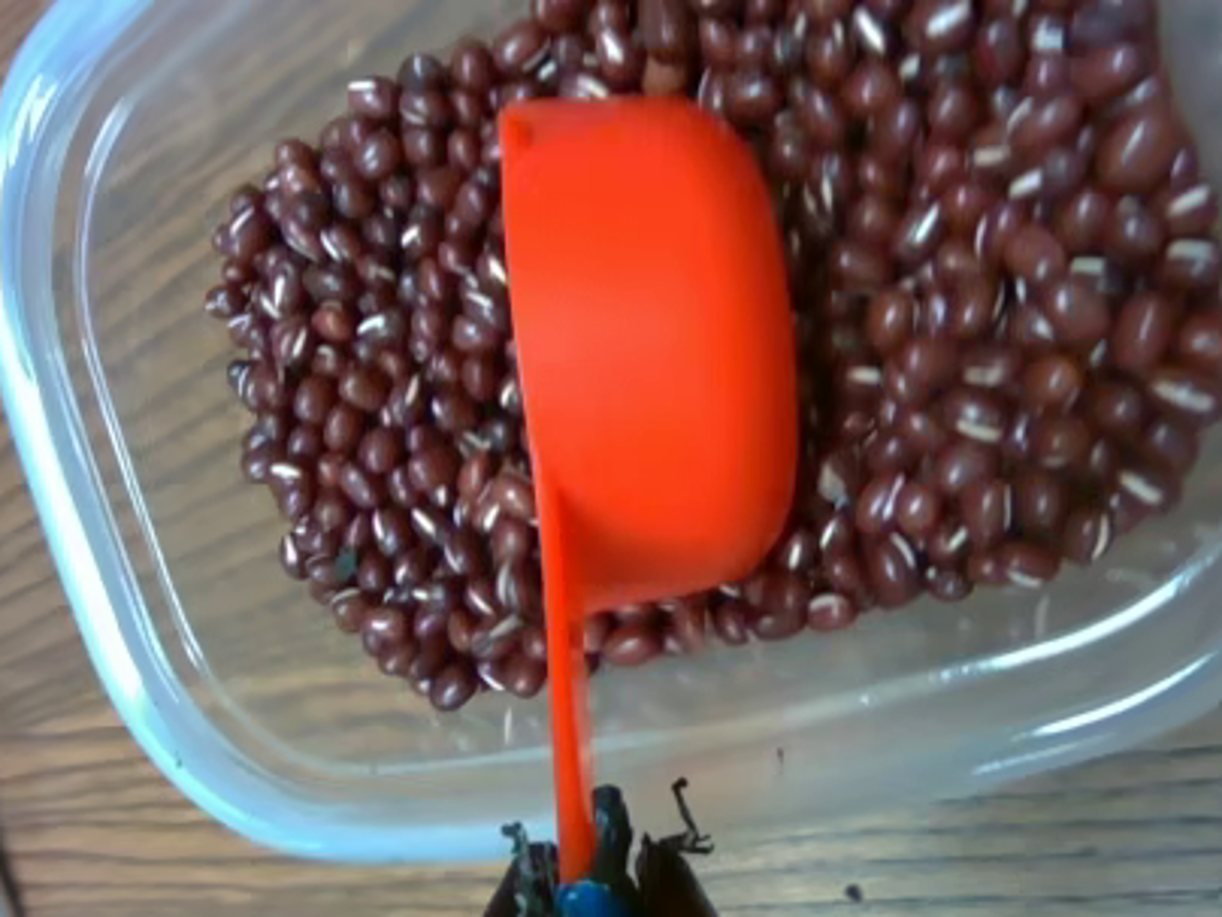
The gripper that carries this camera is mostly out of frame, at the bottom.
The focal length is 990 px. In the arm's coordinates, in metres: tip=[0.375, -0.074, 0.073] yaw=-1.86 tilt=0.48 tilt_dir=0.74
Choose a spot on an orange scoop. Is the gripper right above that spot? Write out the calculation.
Orange scoop: pixel (642, 228)
Where the gripper would land: (827, 660)
Offset right in the picture ≈ -0.009 m
Offset up in the picture ≈ 0.064 m
Picture right, in the arm's axes = (cos(yaw), sin(yaw)) = (cos(-1.86), sin(-1.86)) = (-0.285, -0.958)
Picture up, in the arm's axes = (-sin(yaw), cos(yaw)) = (0.958, -0.285)
Move = offset right × picture right + offset up × picture up = -0.009 × (-0.285, -0.958) + 0.064 × (0.958, -0.285) = (0.064, -0.010) m
Goal = tip + move = (0.375, -0.074) + (0.064, -0.010) = (0.439, -0.084) m
Distance to move = √(0.064² + (-0.010)²) = 0.065 m
Lined up (within 0.02 m)? 0.065 ≥ 0.02, so no
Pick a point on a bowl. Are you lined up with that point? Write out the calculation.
Bowl: pixel (957, 697)
Where the gripper would land: (827, 660)
Offset right in the picture ≈ 0.021 m
Offset up in the picture ≈ -0.004 m
Picture right, in the arm's axes = (cos(yaw), sin(yaw)) = (cos(-1.86), sin(-1.86)) = (-0.285, -0.958)
Picture up, in the arm's axes = (-sin(yaw), cos(yaw)) = (0.958, -0.285)
Move = offset right × picture right + offset up × picture up = 0.021 × (-0.285, -0.958) + (-0.004) × (0.958, -0.285) = (-0.010, -0.019) m
Goal = tip + move = (0.375, -0.074) + (-0.010, -0.019) = (0.365, -0.093) m
Distance to move = √((-0.010)² + (-0.019)²) = 0.021 m
Lined up (within 0.02 m)? 0.021 ≥ 0.02, so no
